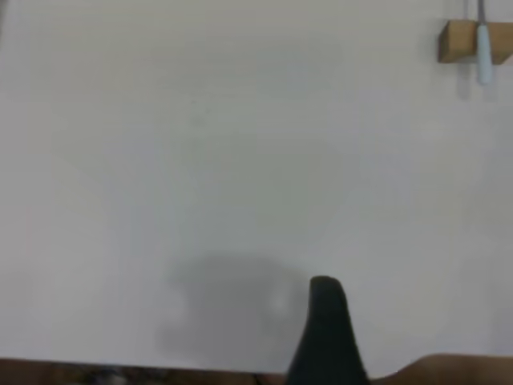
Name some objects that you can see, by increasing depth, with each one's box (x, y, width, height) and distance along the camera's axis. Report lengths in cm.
1. light blue handled utensil: [477, 0, 16, 85]; 43.8 cm
2. wooden block: [438, 20, 75, 45]; 44.9 cm

